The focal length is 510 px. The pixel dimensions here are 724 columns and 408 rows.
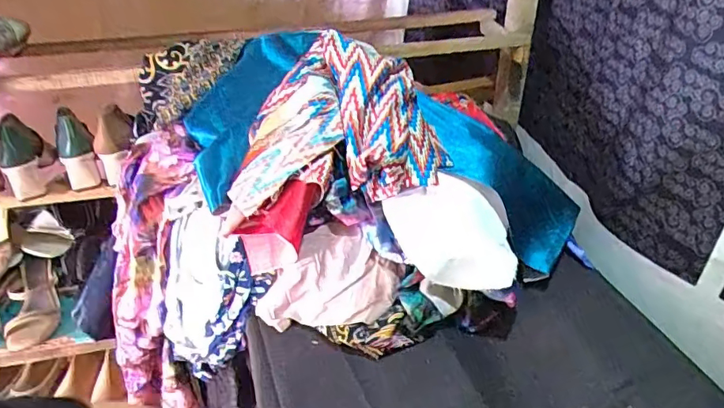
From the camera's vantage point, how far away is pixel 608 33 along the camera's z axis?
0.85 meters

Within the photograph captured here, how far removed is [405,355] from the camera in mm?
586

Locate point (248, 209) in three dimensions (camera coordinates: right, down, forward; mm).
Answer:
(-133, 6, 601)

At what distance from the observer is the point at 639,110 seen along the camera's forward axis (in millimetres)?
777

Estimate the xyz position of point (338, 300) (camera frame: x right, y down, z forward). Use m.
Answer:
(-0.028, 0.117, 0.623)

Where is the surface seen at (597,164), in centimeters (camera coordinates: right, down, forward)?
(42.8, -7.2, 92.7)

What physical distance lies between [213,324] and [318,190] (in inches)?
8.84

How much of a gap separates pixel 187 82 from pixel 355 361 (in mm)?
540

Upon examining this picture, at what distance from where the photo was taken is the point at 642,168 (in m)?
0.78

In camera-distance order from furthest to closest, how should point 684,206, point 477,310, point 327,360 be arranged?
1. point 684,206
2. point 477,310
3. point 327,360

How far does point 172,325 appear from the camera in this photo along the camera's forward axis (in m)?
0.71

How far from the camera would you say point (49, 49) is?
99.1cm

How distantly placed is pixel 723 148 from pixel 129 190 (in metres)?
0.81

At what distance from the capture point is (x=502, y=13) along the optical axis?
44.12 inches

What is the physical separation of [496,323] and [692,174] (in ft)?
1.15

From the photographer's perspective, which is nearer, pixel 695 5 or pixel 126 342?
pixel 695 5

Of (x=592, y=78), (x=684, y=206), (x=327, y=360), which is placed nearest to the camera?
(x=327, y=360)

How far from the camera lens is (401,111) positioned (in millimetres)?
641

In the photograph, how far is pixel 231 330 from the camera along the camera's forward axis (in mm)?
658

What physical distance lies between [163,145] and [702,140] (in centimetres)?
73.7

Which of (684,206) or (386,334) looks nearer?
(386,334)

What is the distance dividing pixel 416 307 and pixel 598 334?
224mm

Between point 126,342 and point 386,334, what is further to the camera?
point 126,342
